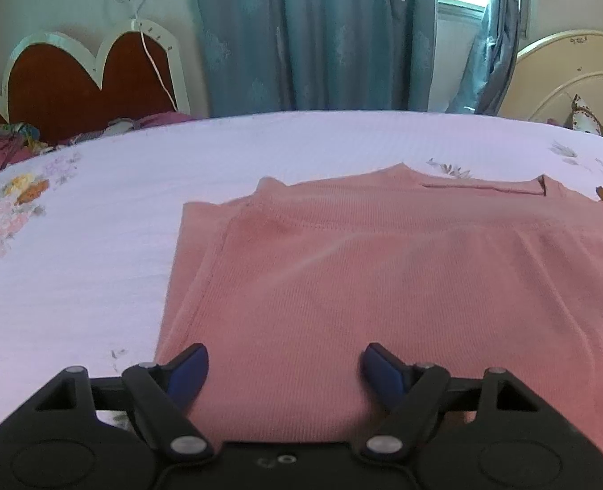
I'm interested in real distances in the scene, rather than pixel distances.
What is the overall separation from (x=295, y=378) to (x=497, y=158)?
0.334 m

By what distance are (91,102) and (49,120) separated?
27.2 cm

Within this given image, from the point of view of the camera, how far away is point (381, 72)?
3.501 ft

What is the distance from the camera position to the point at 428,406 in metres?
0.074

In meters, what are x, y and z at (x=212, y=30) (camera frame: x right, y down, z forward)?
(-0.305, -0.774, 0.977)

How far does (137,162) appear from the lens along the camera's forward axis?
0.357 meters

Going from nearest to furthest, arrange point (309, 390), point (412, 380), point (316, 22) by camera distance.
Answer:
point (412, 380)
point (309, 390)
point (316, 22)

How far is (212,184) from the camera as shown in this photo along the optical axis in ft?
0.978

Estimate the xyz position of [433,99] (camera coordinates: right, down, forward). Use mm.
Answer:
(530, -589, 1169)

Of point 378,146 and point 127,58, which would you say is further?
point 127,58

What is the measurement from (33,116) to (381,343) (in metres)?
1.775

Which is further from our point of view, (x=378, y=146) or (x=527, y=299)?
(x=378, y=146)

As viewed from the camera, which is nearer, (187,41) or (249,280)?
(249,280)

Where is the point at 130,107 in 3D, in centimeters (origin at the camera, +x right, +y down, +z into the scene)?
(-70.6, -59.0, 117.4)

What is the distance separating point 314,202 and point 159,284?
0.128 metres

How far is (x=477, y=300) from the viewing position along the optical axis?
17.2 cm

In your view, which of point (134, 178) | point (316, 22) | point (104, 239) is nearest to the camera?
point (104, 239)

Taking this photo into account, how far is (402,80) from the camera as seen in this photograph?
3.532 ft

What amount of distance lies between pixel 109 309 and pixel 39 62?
1.589m

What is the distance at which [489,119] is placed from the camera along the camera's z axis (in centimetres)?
41.4

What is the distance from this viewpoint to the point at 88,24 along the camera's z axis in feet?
3.110

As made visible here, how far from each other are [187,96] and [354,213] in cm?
122.8

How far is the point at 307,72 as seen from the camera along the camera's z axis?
1.092 meters
